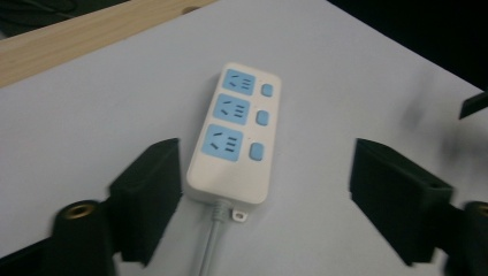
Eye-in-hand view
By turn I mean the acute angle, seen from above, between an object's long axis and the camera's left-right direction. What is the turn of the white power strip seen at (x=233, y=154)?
approx. 80°
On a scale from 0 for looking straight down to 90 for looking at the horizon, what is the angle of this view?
approx. 36°
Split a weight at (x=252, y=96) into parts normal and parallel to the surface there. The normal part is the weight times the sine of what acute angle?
approx. 88°
